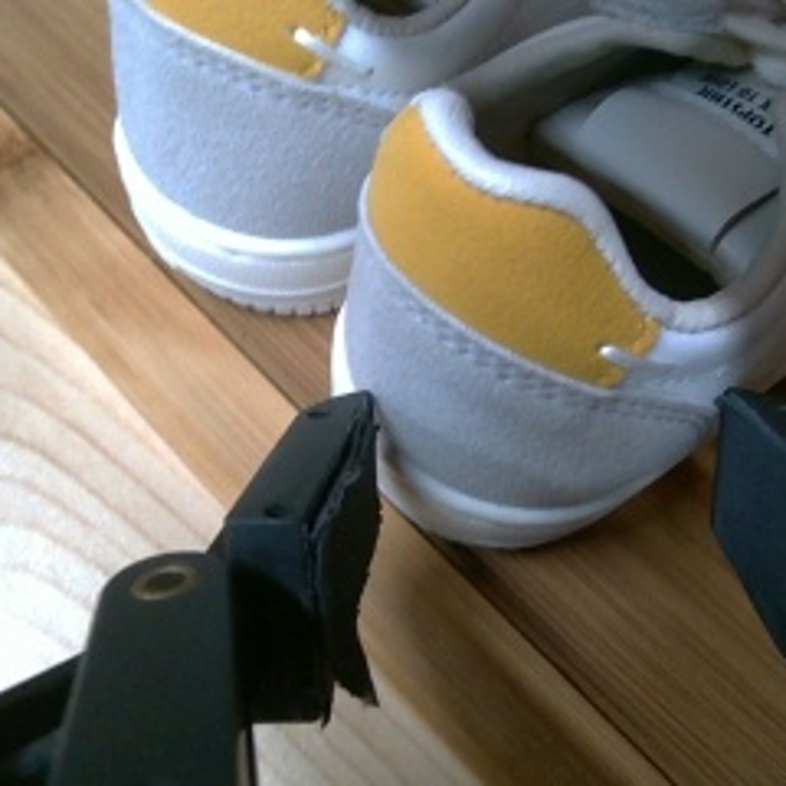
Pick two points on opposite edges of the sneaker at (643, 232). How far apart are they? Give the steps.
Actual size ≈ 5.5 cm
Edges: (513, 49), (753, 385)
Size in pixels = √((753 - 513)² + (385 - 49)²) = 413 px
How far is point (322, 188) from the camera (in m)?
0.119
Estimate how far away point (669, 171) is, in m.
0.114
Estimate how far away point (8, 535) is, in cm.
12.2
